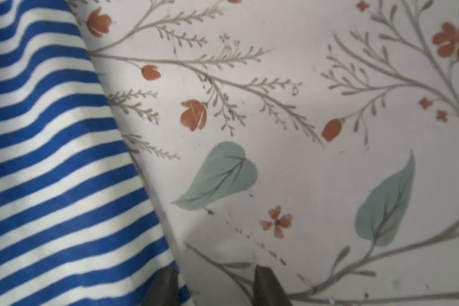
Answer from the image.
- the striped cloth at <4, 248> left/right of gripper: left
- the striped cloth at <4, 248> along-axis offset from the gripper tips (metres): 0.010
